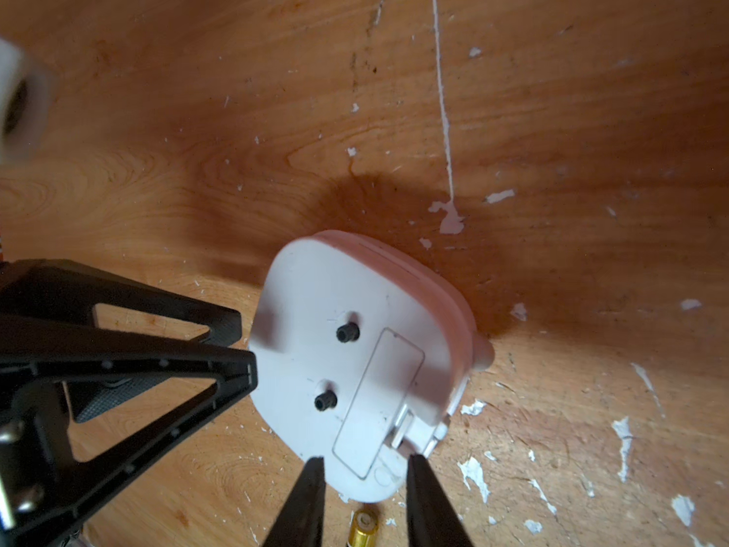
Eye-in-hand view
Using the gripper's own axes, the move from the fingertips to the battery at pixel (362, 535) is 3 millimeters to the left, 95 millimeters down and 37 millimeters forward.
